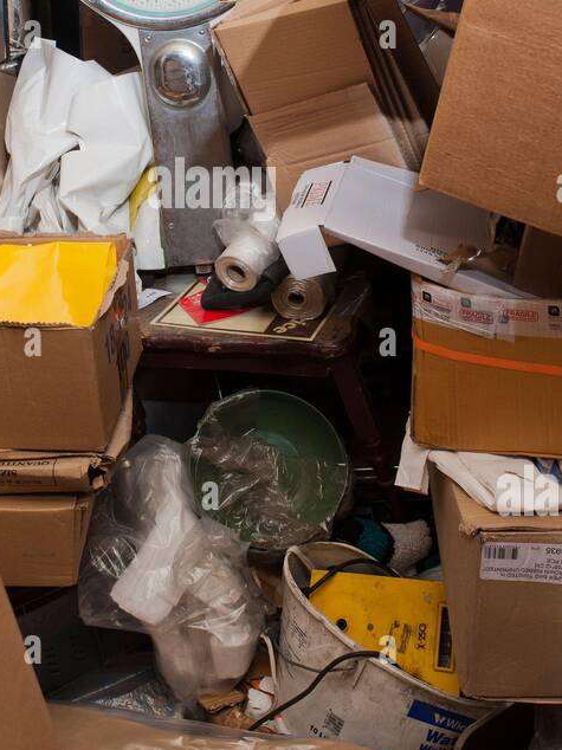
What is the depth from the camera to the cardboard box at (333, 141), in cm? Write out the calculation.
Edge pixels: (265, 164), (390, 121)
True span across the line of sight: about 19.1 cm
Span in the image = sqrt((390 - 265)^2 + (164 - 121)^2) = 132 px
Focal length: about 1110 px
Depth = focal length * true span / span in the image = 1110 * 19.1 / 132 = 160.6 cm
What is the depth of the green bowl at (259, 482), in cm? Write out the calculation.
Edge pixels: (268, 389), (268, 555)
True span across the line of sight: about 25.9 cm
Span in the image = 555 - 389 = 166 px
Depth = focal length * true span / span in the image = 1110 * 25.9 / 166 = 173.2 cm
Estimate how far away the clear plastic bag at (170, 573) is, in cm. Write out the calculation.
Edge pixels: (182, 445), (182, 706)
True span across the line of sight: about 37.5 cm
Span in the image = 706 - 445 = 261 px
Depth = focal length * true span / span in the image = 1110 * 37.5 / 261 = 159.5 cm
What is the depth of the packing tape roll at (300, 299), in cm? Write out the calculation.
Edge pixels: (272, 299), (333, 299)
True span across the line of sight: about 8.7 cm
Span in the image = 333 - 272 = 61 px
Depth = focal length * true span / span in the image = 1110 * 8.7 / 61 = 158.3 cm
